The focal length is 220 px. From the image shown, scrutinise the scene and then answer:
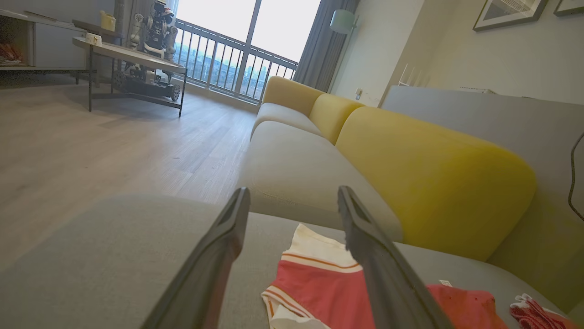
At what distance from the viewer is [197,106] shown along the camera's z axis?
9.224ft

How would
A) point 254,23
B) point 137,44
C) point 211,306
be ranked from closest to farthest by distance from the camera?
point 211,306 < point 137,44 < point 254,23

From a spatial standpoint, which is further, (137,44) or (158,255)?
(137,44)

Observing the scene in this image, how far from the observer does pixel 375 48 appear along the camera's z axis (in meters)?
2.234

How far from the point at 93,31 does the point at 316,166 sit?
265.4cm

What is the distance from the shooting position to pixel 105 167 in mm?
1054

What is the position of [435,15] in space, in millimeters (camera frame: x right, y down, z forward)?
(1098, -1222, 1659)

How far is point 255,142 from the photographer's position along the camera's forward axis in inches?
42.27

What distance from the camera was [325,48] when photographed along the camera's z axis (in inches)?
133.73

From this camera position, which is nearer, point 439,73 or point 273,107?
point 439,73

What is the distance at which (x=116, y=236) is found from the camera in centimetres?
30.8

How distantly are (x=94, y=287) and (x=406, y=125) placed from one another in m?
1.125

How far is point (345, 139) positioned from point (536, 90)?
0.984 meters

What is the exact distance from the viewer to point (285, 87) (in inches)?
108.21

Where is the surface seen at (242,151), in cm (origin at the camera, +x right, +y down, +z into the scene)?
(-41.5, -19.6, 187.5)

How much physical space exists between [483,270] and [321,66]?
3496mm

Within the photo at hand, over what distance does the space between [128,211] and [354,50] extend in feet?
10.445

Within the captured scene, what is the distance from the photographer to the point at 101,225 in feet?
1.050

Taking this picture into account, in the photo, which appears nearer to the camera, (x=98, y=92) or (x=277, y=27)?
(x=98, y=92)

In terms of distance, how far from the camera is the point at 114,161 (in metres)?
1.122

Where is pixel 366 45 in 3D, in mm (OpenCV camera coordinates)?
(834, -1460, 2497)

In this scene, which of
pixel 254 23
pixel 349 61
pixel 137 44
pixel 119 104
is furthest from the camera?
pixel 254 23

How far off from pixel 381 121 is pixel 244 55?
309.0 centimetres
